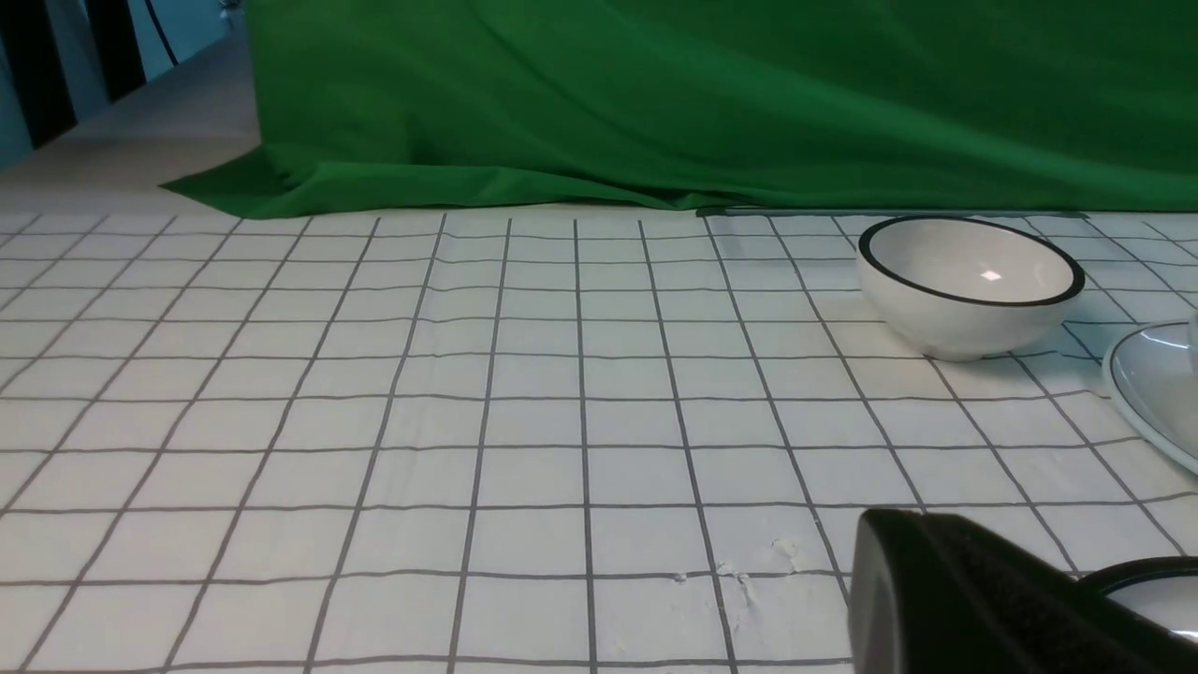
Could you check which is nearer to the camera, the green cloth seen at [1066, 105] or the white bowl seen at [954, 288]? the white bowl
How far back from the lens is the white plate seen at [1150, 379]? 429 mm
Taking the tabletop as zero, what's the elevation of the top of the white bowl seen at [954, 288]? 52 mm
